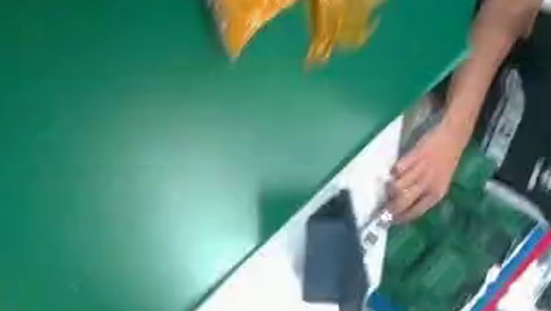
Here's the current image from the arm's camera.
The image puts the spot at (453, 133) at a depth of 40.8 inches.
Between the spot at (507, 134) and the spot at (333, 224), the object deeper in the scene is the spot at (507, 134).
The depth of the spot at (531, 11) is 42.2 inches.
